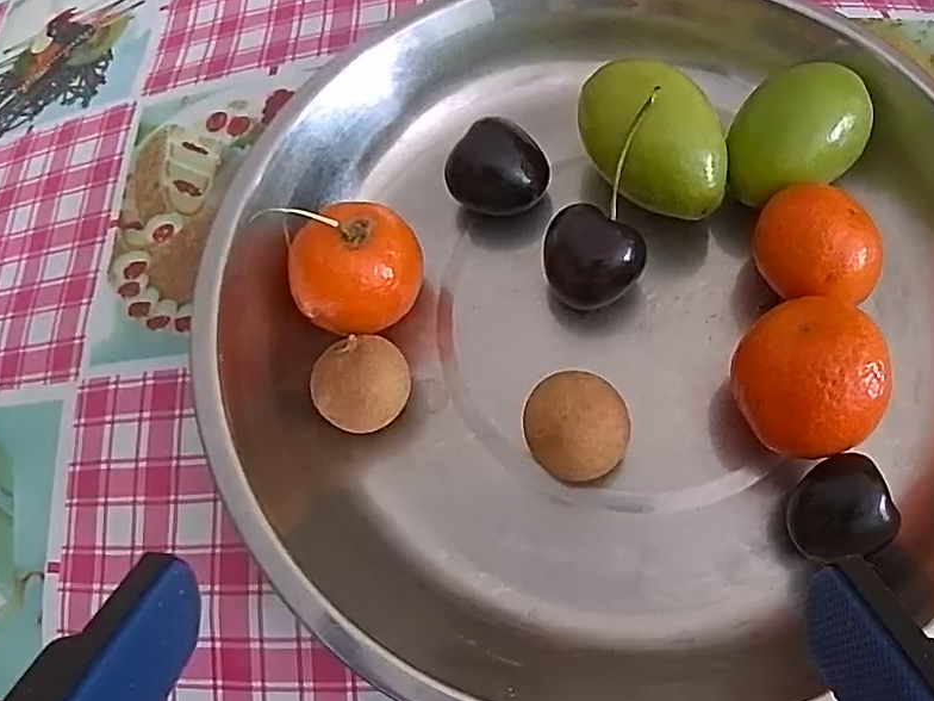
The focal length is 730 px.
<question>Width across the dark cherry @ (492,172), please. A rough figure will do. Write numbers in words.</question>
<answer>one inch</answer>
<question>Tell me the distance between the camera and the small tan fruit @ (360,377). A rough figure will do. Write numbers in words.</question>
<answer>seven inches</answer>
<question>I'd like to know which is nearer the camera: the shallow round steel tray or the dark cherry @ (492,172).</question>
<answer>the shallow round steel tray</answer>
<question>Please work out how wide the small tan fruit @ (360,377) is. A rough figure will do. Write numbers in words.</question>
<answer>one inch</answer>
